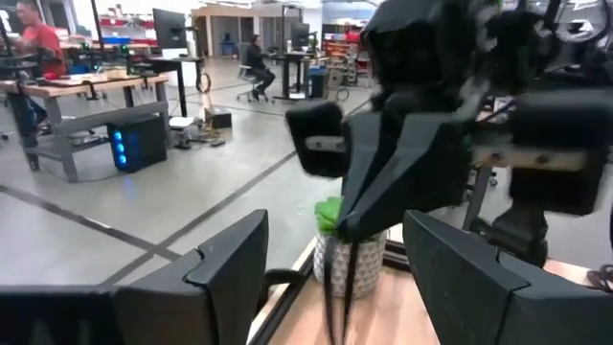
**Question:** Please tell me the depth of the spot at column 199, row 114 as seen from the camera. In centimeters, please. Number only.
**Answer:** 482

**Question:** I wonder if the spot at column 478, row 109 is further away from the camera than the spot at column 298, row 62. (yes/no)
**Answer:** No.

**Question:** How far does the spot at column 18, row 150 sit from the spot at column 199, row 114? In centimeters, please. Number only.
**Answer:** 219

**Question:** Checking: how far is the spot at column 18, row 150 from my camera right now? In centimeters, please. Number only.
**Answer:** 353

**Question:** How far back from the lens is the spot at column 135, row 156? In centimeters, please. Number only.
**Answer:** 325

